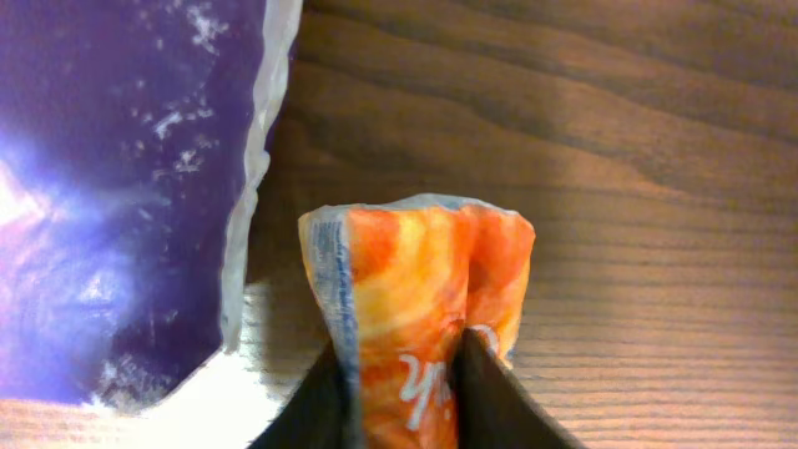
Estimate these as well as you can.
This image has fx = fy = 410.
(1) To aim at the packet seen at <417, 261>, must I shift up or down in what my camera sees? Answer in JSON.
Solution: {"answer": "up"}
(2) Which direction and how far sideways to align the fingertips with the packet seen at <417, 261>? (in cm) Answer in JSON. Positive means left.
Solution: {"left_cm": -0.4}
